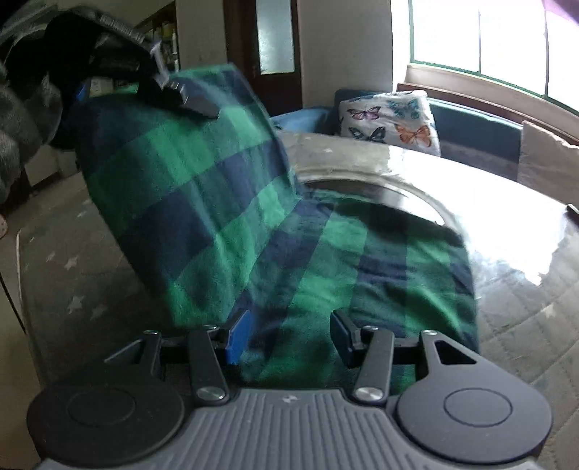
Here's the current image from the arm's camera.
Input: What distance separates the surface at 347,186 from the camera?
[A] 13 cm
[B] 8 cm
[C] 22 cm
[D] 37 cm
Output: D
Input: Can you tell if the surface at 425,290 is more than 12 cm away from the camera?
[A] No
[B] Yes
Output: B
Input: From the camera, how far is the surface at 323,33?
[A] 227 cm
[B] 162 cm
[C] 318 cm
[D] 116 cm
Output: B
